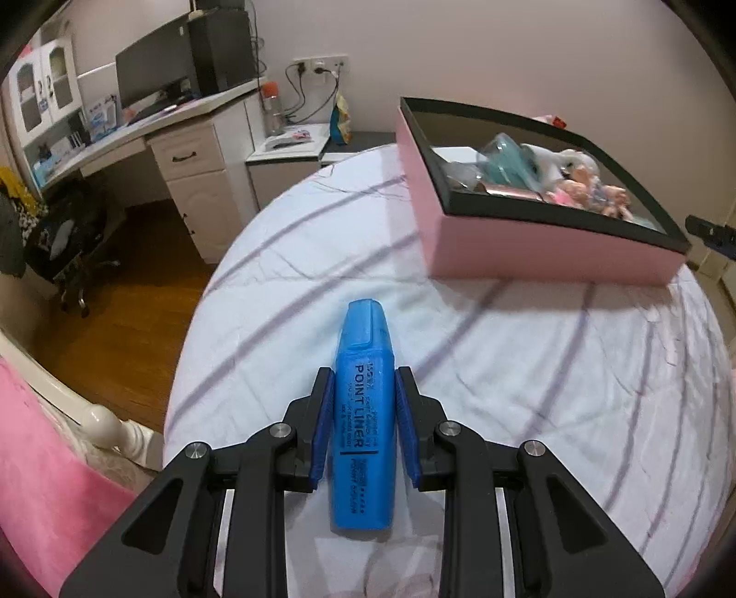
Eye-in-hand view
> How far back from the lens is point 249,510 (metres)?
about 0.046m
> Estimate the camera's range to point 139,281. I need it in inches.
about 45.4in
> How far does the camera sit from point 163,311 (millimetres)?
about 1040mm
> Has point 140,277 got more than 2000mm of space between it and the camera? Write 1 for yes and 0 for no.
0
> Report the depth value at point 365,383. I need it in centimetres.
about 10.6cm
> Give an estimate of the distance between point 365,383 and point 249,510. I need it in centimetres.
about 6.7cm
